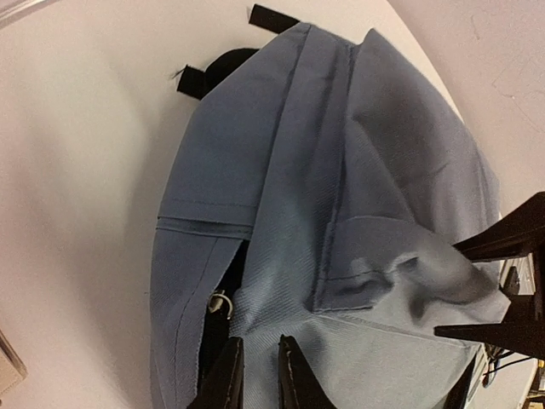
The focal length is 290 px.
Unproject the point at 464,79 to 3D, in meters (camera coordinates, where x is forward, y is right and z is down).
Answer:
(0.428, 0.377, -0.226)

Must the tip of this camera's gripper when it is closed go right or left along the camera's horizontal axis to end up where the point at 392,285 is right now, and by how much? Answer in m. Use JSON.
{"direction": "right", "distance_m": 0.051}

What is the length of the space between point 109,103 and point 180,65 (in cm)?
7.5

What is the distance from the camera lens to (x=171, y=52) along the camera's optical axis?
0.24 m

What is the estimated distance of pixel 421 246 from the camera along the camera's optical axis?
104 mm

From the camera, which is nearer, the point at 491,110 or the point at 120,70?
the point at 120,70

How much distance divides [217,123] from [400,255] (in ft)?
0.41

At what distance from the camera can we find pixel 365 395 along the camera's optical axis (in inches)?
5.33

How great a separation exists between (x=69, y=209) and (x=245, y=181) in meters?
0.15

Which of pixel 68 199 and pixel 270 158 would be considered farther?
pixel 68 199

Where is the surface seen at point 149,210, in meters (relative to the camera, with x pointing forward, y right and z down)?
(0.212, -0.090, 0.009)

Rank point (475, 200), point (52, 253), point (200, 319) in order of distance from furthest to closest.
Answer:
point (475, 200), point (52, 253), point (200, 319)

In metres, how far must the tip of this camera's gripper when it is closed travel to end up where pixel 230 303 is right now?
0.03

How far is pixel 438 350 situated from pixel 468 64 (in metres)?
0.50

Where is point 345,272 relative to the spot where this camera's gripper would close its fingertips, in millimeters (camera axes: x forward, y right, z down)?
(22, 33, -21)

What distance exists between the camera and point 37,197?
176 millimetres

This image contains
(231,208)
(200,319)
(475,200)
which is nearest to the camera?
(200,319)

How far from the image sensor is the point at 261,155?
0.487 feet

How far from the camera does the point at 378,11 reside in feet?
1.33

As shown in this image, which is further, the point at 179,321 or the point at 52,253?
the point at 52,253

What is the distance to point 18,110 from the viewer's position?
174mm

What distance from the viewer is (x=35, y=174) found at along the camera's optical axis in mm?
177

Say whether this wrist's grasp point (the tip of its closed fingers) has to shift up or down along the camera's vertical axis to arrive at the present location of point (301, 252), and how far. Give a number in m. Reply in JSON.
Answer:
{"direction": "up", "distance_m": 0.029}

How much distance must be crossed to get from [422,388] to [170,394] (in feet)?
0.58

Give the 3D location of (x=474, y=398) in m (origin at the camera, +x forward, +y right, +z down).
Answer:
(0.348, 0.387, 0.367)

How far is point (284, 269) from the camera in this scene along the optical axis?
0.12 metres

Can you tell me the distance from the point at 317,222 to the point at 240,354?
0.07 metres
